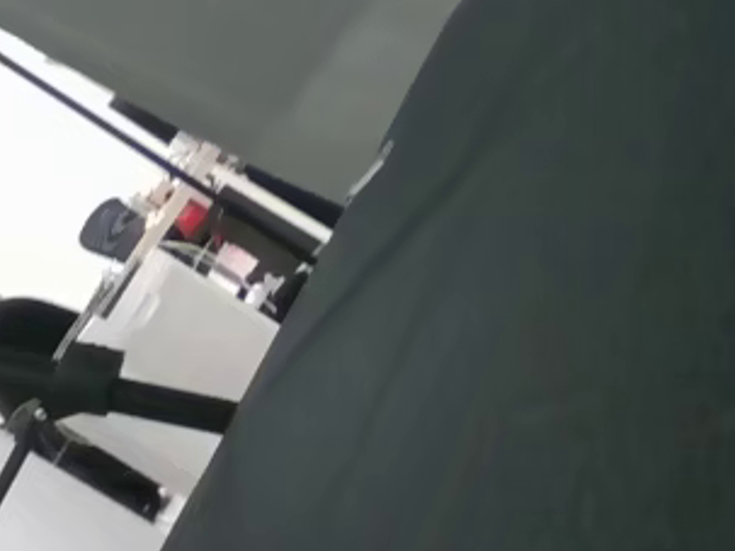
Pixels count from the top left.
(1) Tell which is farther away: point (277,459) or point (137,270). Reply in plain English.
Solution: When point (277,459) and point (137,270) are compared by camera distance, the farther is point (137,270).
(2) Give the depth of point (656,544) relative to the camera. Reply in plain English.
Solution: Relative to the camera, point (656,544) sits at a depth of 22.8 centimeters.
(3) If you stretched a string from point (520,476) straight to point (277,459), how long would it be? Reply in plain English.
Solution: distance from point (520,476) to point (277,459) is roughly 26.7 centimeters
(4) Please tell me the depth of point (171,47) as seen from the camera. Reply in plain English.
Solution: In camera coordinates, point (171,47) has a depth of 187.8 centimeters.
